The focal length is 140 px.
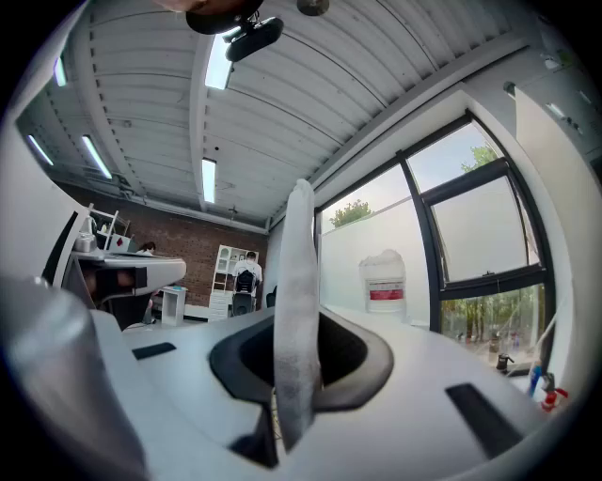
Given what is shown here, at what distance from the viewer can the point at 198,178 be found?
199.2 centimetres

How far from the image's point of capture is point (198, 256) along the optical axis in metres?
2.939

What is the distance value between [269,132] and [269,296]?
2183 millimetres

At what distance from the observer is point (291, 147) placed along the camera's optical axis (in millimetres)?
1734

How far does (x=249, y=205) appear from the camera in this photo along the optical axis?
3.234 meters

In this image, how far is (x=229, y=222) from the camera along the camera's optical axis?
10.870 feet

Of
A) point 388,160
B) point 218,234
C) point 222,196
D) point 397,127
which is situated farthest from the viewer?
point 218,234

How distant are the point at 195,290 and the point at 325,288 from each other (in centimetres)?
295.7

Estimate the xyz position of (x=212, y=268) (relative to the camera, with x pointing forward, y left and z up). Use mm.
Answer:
(3033, 2259, -808)

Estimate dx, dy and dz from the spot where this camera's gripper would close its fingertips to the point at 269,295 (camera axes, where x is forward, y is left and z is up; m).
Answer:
(1.766, 0.493, -0.801)

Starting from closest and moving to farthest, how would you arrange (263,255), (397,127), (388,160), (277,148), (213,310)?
(397,127) → (388,160) → (277,148) → (213,310) → (263,255)

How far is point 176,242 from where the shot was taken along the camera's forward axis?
2.722 meters

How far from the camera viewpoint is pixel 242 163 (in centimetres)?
200.8

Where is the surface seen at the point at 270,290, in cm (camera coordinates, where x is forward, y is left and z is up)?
(311.6, 80.4, -130.1)

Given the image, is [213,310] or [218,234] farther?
[218,234]

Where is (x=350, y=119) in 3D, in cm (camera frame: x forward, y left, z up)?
(130.5, -51.8, 131.9)

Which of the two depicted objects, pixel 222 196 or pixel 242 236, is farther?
pixel 242 236

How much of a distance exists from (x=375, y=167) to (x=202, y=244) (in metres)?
3.908

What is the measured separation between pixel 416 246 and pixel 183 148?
3.270m

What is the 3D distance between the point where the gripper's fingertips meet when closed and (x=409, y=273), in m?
1.426

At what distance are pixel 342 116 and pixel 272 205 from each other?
2358 millimetres

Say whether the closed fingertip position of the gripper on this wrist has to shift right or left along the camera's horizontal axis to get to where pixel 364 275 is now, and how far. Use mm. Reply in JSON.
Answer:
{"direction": "right", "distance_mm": 379}

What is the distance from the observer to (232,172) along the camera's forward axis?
2.182m

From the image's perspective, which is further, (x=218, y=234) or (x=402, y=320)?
(x=218, y=234)

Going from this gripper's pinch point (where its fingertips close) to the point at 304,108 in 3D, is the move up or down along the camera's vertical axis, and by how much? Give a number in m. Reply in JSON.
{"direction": "up", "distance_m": 1.427}

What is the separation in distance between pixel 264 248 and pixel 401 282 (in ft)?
12.061

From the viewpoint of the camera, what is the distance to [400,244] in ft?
4.106
